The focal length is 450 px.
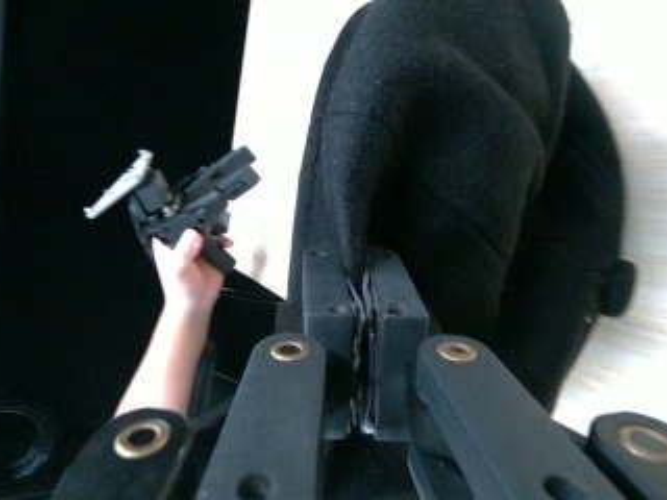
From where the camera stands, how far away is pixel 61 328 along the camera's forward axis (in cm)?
119.5

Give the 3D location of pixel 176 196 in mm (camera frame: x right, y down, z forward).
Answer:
(-175, -59, 493)

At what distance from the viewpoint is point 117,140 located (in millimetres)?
1163

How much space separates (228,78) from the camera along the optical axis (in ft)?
4.199

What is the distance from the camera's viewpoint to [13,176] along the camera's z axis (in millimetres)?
1060

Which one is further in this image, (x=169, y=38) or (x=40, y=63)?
(x=169, y=38)

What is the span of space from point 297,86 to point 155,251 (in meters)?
0.255

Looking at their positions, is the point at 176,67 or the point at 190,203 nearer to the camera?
the point at 190,203

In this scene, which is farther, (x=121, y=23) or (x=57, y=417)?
(x=57, y=417)

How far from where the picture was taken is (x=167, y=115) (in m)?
1.215

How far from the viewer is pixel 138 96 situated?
1.168m

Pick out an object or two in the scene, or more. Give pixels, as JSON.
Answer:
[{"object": "cap", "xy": [451, 136]}]

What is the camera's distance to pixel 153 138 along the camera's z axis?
1.208m

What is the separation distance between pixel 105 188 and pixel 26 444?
757 millimetres

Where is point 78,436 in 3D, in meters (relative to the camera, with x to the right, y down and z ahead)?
(-0.758, 0.554, 1.295)

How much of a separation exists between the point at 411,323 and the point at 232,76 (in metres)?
1.345

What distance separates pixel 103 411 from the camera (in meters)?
1.316

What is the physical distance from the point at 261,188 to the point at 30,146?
79.8 centimetres
